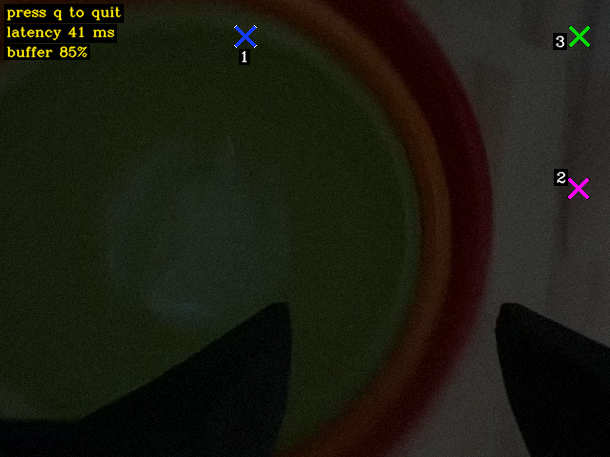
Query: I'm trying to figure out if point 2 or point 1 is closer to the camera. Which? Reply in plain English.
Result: In this photo, of point 2 and point 1, the one closer to the camera is point 1.
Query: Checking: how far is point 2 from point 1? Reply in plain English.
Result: Point 2 and point 1 sit about 25.1 cm from each other.
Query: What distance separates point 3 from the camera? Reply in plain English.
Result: From the lens, point 3 is about 36.5 cm away.
